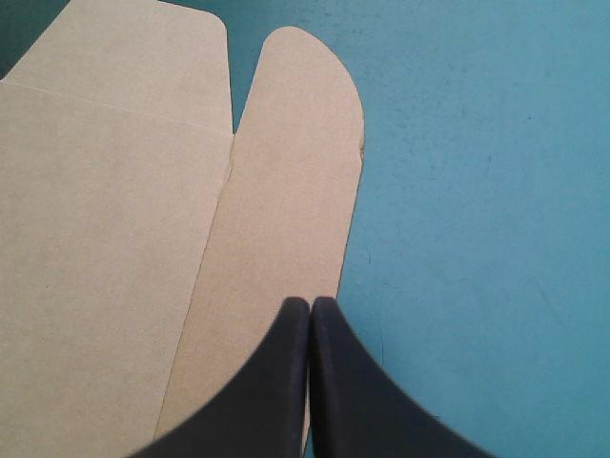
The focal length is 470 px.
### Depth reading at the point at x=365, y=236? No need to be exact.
13 in

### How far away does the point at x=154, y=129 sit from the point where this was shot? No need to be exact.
14 in

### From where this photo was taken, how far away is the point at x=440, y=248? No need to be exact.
13 in

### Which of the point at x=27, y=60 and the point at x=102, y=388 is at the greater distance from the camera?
The point at x=27, y=60

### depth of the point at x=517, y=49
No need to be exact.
14 in

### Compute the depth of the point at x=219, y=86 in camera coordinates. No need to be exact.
15 in

